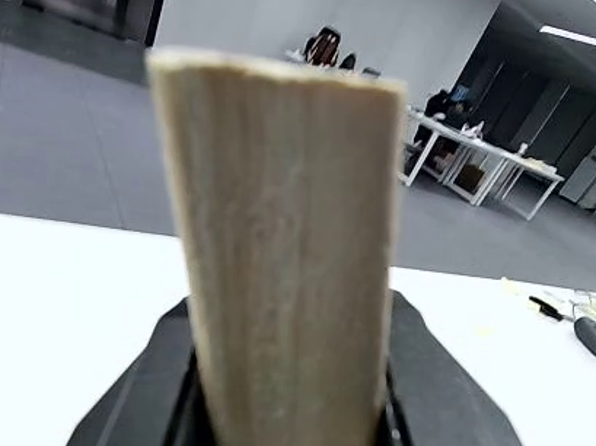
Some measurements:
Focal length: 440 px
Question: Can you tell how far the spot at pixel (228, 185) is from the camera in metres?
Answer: 0.054 metres

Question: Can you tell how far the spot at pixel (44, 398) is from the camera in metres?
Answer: 0.295 metres

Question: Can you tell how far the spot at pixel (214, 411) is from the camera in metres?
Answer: 0.059 metres

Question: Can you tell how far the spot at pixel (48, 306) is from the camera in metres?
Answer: 0.372 metres

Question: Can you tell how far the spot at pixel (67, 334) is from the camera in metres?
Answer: 0.353 metres

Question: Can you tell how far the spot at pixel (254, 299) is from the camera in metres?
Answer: 0.056 metres

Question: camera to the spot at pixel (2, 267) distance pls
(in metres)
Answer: 0.393 metres

